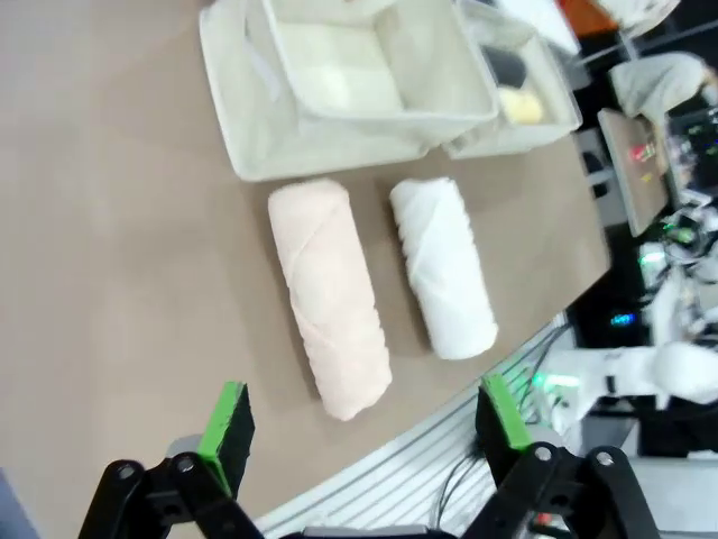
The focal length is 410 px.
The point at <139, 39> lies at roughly 320 mm from the camera.
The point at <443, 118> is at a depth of 361 mm.
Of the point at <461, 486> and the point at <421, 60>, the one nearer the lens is the point at <421, 60>.
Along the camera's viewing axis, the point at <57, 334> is 260 mm out.
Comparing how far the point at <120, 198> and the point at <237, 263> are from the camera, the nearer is the point at <120, 198>.
